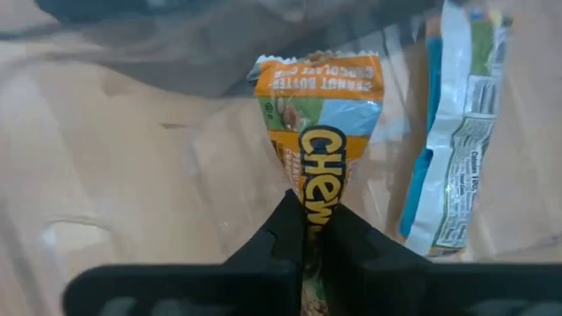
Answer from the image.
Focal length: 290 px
Input: Which one is more distant from the lens: the wrapped granola bar @ (318, 114) or the blue-and-white wrapped bar @ (449, 132)?
Output: The blue-and-white wrapped bar.
Input: Need the farther of point (285, 98) and point (273, 157) from the camera.
Output: Point (273, 157).
Input: What's the distance to point (263, 138) from the camera position?
Output: 18.0 cm.
Input: Answer this for the image: point (227, 179) closer to the camera than point (384, 13)?
Output: No.
Input: I need the actual distance from the wrapped granola bar @ (318, 114) to the blue-and-white wrapped bar @ (449, 132), not the on-screen one.
Output: 10.1 cm.
Input: Find the distance between point (120, 113) and the camera.
Output: 19.7 cm.
